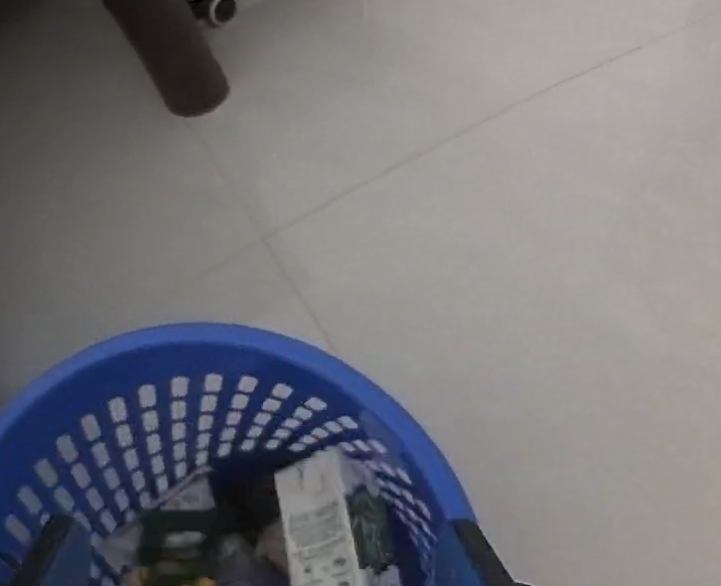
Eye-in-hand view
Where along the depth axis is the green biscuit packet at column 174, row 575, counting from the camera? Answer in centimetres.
approximately 36.5 cm
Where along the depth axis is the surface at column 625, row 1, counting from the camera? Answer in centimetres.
approximately 68.8 cm
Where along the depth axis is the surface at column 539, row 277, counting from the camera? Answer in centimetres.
approximately 53.3 cm
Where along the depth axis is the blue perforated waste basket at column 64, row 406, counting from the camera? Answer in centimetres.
approximately 26.7 cm
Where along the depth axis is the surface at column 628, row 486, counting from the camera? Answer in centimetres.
approximately 45.1 cm
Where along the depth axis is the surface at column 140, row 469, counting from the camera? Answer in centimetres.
approximately 35.0 cm
